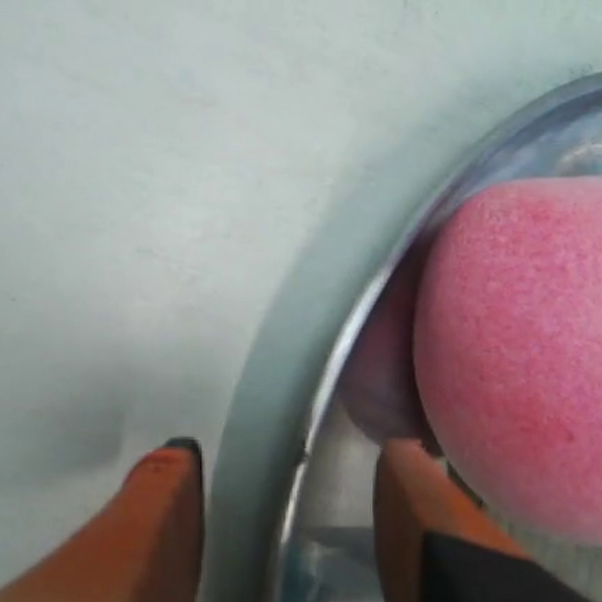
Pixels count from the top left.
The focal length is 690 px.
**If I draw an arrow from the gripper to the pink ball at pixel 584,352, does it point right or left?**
right

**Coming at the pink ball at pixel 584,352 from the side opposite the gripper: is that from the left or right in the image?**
right

